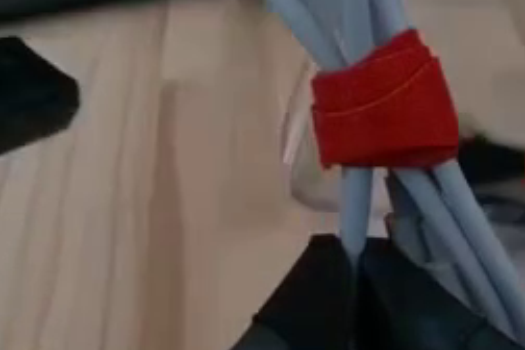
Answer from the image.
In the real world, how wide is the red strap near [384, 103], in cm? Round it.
About 2 cm.
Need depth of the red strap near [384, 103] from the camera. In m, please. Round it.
About 0.10 m.
